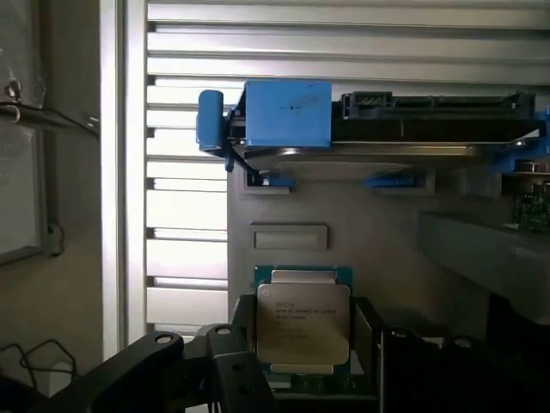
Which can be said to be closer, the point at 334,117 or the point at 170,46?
the point at 334,117

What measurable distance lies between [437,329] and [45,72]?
4.037 ft

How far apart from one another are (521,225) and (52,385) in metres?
1.440

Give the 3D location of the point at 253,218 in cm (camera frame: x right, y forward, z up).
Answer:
(-1.5, 25.7, -0.6)

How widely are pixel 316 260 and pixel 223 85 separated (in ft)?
0.495

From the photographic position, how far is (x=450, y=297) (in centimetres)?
25.4

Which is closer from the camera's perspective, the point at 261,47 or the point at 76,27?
the point at 261,47

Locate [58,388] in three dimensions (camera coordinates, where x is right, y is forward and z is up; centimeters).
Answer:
(-74.4, 115.0, -61.1)

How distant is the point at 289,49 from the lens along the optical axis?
0.833 feet

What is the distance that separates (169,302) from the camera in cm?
27.3

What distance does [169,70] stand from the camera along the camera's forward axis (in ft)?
0.850

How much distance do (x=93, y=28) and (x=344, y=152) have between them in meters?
1.197

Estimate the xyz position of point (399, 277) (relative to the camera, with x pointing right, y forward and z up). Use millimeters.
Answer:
(95, 257, -51)

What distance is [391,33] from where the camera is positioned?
25.1cm

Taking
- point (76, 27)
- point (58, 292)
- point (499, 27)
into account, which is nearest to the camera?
point (499, 27)

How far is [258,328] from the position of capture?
13.8 cm

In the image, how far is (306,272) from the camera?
5.80 inches

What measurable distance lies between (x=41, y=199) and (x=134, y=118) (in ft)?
3.163

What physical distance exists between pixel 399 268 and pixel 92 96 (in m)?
1.089

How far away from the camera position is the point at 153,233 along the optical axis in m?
0.273

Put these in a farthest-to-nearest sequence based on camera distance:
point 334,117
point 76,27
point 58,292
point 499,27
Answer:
1. point 58,292
2. point 76,27
3. point 499,27
4. point 334,117

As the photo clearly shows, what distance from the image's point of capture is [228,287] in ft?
0.866
